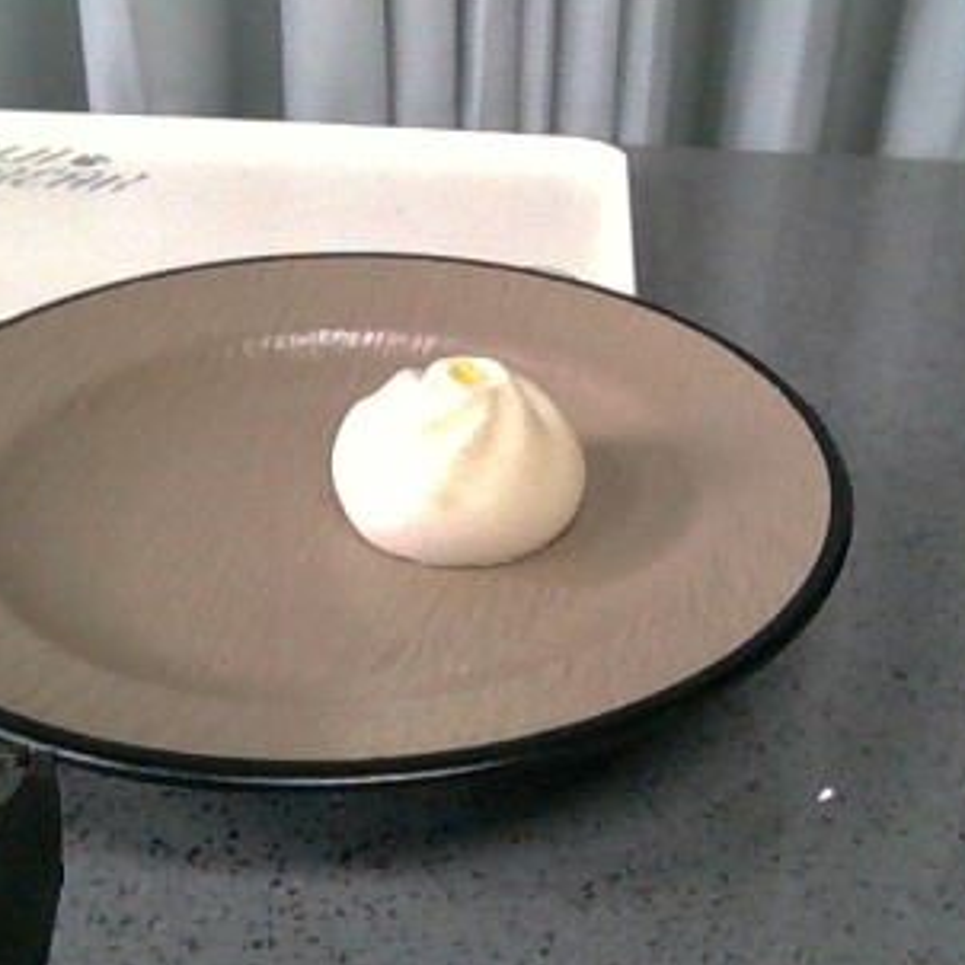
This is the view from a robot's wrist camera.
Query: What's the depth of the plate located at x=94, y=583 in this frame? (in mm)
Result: 280 mm.
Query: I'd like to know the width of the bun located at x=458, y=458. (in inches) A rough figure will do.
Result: 2 in.
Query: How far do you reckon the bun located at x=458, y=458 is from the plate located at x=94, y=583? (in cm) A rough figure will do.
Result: 8 cm.
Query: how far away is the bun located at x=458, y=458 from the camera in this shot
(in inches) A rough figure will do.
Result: 11 in.
